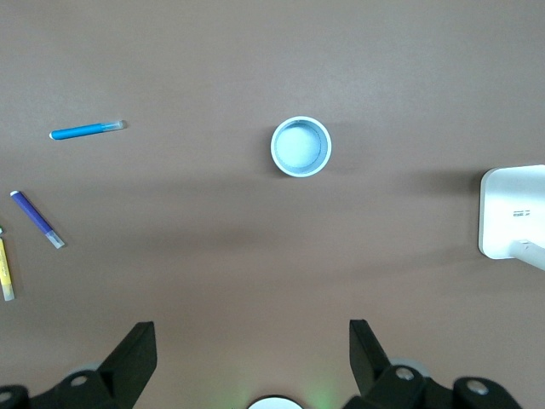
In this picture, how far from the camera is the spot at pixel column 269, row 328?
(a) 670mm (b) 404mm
a
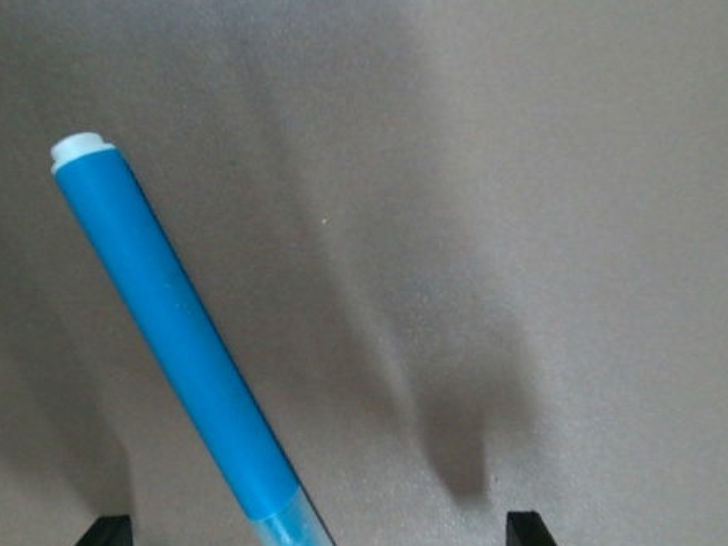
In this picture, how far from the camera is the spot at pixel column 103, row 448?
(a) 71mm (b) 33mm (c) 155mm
c
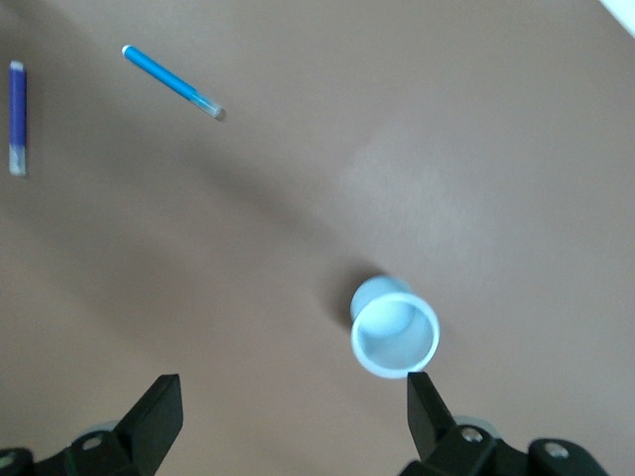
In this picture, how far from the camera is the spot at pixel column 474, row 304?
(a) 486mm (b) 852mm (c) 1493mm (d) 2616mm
a
